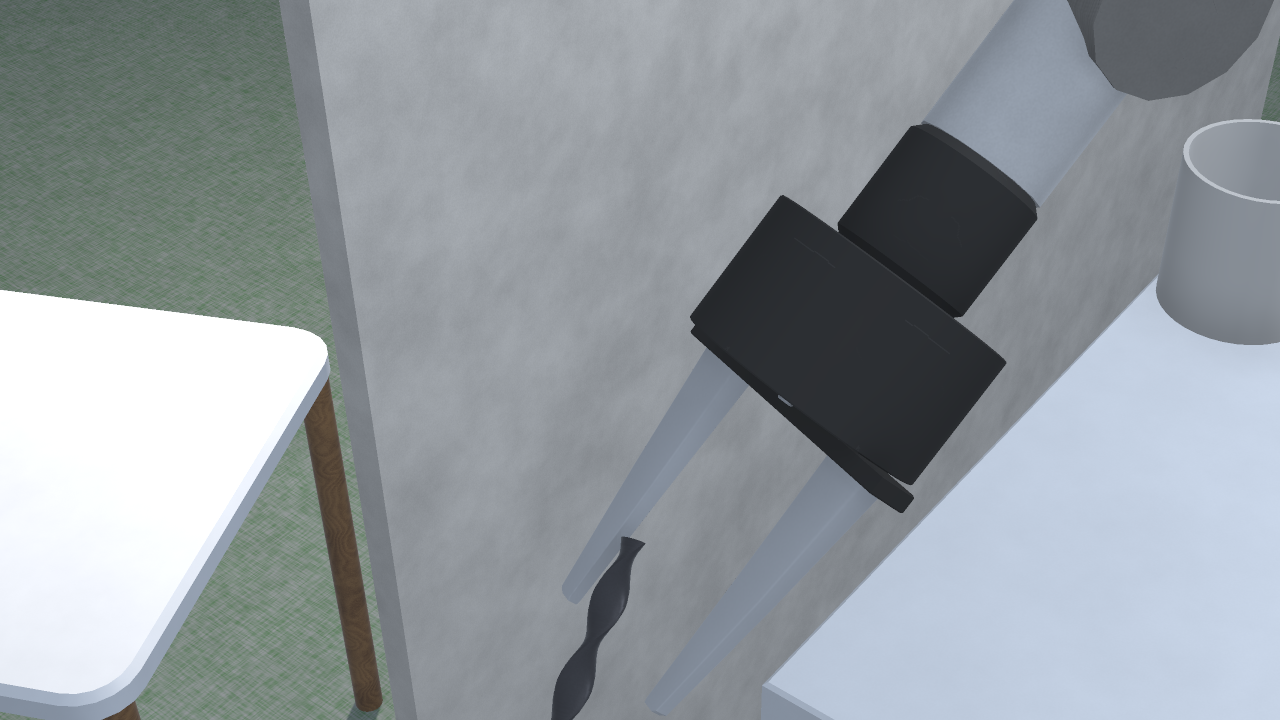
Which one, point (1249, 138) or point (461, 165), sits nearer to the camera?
point (461, 165)

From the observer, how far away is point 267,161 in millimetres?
2631

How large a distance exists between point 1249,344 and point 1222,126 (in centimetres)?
12.5

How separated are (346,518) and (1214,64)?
1238 mm

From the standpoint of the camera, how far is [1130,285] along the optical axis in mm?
1800

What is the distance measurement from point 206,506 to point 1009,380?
73.5cm

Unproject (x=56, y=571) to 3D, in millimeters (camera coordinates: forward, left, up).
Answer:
(1298, 434, -157)

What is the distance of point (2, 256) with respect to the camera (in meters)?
2.44

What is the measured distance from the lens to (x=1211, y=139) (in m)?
1.00

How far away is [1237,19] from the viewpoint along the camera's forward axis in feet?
1.57

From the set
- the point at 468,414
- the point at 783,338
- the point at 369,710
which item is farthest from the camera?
the point at 369,710

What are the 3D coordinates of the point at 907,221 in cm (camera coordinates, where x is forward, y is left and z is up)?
(48.2, -7.4, 3.8)

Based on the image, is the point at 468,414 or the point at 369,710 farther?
the point at 369,710

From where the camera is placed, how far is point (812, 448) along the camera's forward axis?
132.4cm

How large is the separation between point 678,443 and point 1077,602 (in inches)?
14.57

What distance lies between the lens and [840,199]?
1203 mm

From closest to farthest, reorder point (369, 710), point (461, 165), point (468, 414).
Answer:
point (461, 165)
point (468, 414)
point (369, 710)

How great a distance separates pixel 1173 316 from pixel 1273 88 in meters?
1.91

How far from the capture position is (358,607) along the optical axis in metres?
1.69

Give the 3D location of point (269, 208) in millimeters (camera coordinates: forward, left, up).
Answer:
(2528, 537, 220)

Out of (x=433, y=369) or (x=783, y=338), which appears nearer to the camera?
(x=783, y=338)

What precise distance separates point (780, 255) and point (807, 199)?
694 mm

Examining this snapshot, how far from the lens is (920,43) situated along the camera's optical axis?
3.970 feet
